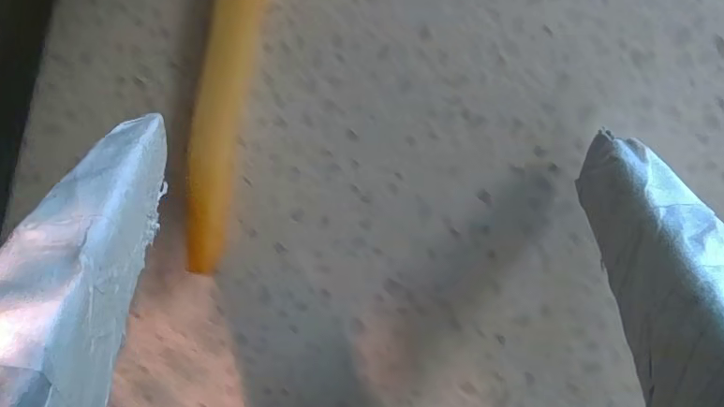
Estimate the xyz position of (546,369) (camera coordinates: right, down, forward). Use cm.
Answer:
(4.5, 4.1, 15.5)

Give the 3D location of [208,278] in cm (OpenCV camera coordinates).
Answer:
(-4.1, 2.0, 15.7)

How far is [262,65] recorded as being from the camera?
13.7 centimetres

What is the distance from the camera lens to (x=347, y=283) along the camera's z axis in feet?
0.50

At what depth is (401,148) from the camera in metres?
0.14

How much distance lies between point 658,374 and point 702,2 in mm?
76

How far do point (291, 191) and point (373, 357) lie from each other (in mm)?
49

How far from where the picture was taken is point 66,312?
0.247ft

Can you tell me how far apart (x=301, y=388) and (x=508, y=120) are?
0.294 ft

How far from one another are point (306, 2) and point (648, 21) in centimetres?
7.1

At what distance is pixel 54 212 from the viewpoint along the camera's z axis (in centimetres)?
8.8

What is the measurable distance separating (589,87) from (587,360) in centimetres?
6.7

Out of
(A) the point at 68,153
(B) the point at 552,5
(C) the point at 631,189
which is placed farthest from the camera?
(A) the point at 68,153

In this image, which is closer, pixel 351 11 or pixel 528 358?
pixel 351 11

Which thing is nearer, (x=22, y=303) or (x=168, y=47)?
(x=22, y=303)

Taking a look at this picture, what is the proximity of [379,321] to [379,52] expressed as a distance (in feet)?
0.22

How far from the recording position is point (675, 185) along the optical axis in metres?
0.10

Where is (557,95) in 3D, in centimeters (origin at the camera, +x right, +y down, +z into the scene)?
(4.2, -2.3, 13.3)

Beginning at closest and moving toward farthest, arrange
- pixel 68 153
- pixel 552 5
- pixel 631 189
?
1. pixel 631 189
2. pixel 552 5
3. pixel 68 153

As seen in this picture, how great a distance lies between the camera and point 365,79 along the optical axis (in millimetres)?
136

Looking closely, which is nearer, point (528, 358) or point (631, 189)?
point (631, 189)

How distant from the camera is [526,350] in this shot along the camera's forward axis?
0.15 metres

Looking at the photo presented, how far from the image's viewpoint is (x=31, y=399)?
0.07 m
